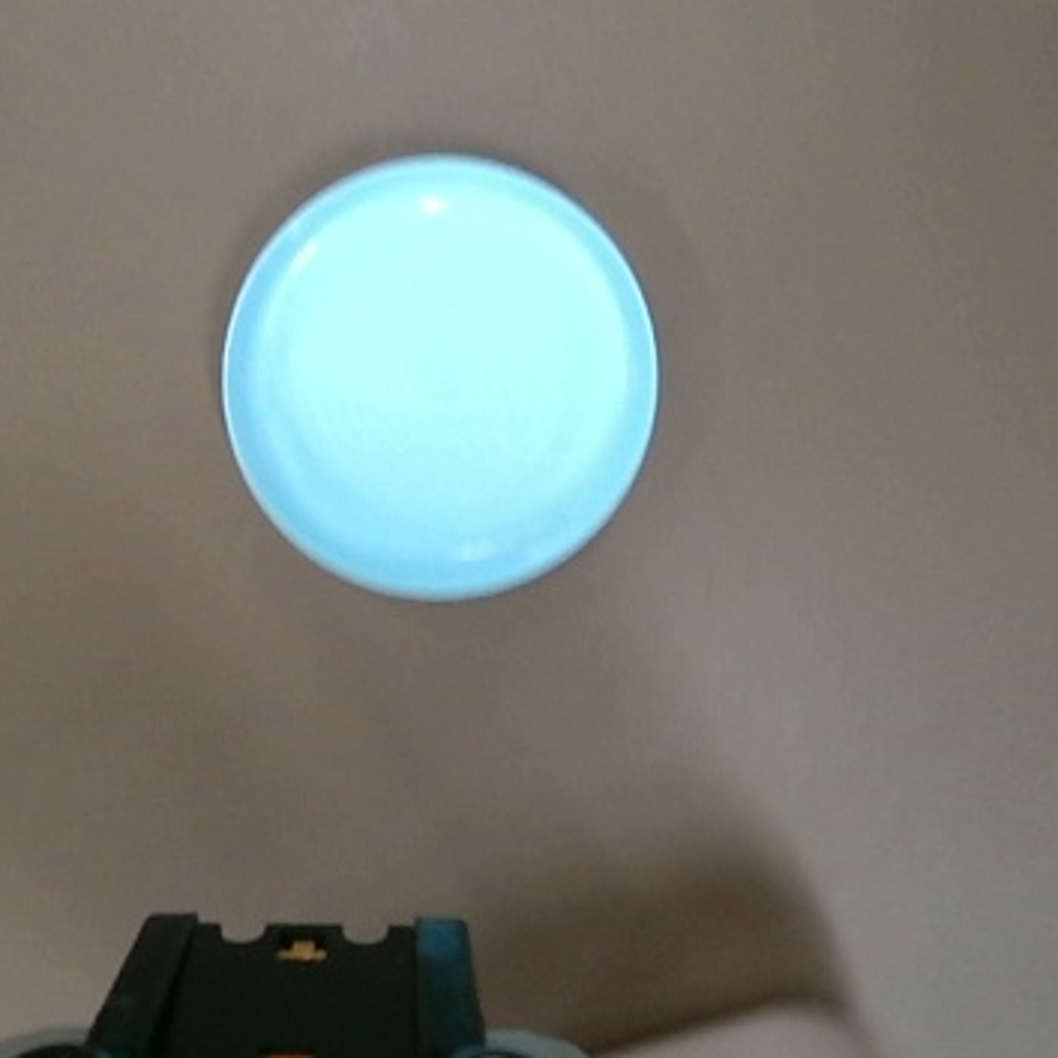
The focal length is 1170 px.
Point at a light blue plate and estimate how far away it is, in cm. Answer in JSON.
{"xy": [442, 364], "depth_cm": 50.9}
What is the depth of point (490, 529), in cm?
52.8
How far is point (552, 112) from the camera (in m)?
0.483
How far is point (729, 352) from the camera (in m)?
0.511
